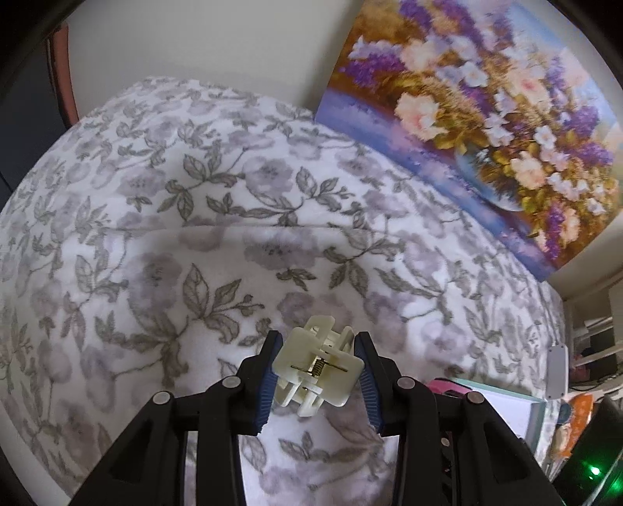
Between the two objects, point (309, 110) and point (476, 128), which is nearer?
point (476, 128)

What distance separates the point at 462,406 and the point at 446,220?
33.3 centimetres

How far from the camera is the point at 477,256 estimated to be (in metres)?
0.317

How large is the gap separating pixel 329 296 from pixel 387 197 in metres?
0.171

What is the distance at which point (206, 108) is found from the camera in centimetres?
30.3

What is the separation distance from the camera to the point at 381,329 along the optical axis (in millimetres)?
231

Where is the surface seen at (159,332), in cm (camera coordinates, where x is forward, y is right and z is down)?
(17.5, -13.9, 5.2)

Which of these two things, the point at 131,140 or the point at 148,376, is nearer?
the point at 148,376

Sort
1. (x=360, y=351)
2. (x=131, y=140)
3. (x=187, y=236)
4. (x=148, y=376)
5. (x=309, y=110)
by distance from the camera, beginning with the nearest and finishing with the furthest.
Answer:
(x=360, y=351), (x=148, y=376), (x=187, y=236), (x=131, y=140), (x=309, y=110)

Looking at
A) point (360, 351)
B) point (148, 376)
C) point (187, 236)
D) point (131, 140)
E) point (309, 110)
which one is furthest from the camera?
point (309, 110)

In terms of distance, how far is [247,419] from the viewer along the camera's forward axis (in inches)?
2.43

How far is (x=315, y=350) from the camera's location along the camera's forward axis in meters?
0.096

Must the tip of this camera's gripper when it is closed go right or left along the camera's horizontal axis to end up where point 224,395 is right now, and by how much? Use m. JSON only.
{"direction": "left", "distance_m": 0.029}

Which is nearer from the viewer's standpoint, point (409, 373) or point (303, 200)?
point (409, 373)

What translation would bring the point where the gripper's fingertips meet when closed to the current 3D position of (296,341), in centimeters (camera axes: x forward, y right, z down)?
(-3.4, -0.8, -0.6)

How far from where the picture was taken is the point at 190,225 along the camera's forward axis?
0.221m

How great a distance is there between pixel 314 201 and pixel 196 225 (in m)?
0.135

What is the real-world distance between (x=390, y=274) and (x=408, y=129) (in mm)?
236

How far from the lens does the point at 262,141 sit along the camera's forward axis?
0.295m

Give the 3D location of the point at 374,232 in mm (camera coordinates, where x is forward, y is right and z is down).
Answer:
(256, 65, -45)

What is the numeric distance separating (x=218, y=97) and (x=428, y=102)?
35.7cm

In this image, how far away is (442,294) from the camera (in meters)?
0.269

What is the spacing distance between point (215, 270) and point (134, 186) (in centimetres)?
16.8

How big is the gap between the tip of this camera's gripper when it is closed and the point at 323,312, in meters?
0.093

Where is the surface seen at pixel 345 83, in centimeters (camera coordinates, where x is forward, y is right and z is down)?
(27.7, 4.5, -29.0)

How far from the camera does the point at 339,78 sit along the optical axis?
27.3 cm

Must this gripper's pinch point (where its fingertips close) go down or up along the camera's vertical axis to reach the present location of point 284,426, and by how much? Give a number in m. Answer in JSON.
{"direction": "down", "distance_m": 0.096}
